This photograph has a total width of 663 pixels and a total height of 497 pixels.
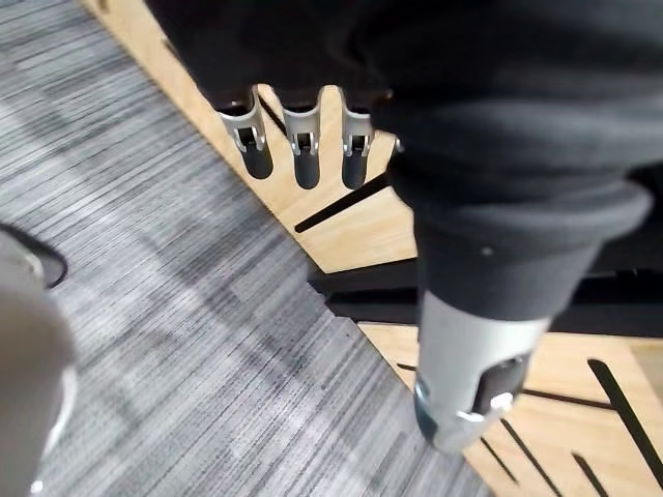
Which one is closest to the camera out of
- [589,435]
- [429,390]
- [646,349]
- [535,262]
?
[535,262]

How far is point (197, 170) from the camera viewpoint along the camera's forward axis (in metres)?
0.62

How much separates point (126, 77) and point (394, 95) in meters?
0.75

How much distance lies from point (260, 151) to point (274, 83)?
0.08 metres

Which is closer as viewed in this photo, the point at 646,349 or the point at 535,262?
the point at 535,262

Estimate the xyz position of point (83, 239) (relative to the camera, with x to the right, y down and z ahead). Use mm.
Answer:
(-420, -29, 510)

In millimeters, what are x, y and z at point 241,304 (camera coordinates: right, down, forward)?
(-189, 92, 602)

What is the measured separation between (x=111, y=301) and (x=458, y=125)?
0.61m

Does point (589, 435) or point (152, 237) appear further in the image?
point (152, 237)

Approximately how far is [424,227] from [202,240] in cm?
59.7

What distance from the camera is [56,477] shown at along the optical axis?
0.43 m

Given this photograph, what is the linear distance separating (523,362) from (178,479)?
61.4 cm

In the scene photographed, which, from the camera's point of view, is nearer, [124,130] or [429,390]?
[429,390]

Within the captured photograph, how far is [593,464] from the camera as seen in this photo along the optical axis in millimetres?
402

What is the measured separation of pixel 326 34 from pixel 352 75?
0.050 ft

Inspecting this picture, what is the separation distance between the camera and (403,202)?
71 millimetres

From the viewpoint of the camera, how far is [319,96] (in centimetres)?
13.5

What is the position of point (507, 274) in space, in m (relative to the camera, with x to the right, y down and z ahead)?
(0.034, 0.004, 0.064)

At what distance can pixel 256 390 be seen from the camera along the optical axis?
580 mm

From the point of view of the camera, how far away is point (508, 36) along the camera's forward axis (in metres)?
0.04

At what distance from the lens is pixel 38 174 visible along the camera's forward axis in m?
0.50

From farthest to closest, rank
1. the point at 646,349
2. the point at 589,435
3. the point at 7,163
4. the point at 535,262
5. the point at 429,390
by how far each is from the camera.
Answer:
the point at 7,163 → the point at 589,435 → the point at 646,349 → the point at 429,390 → the point at 535,262

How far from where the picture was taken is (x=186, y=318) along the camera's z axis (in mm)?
554
